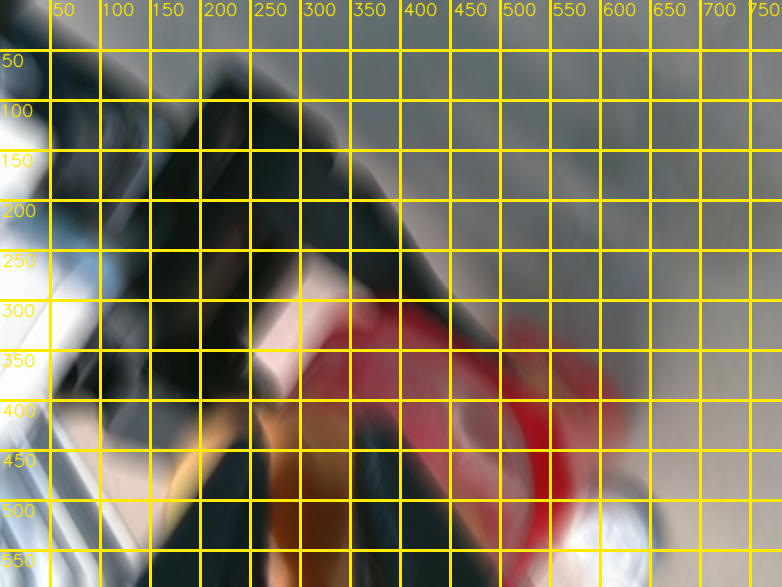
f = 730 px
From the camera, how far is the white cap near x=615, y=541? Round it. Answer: The white cap near x=615, y=541 sits about 26 centimetres away.
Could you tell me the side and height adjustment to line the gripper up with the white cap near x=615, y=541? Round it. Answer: Shift 11 centimetres to the right and 15 centimetres down.
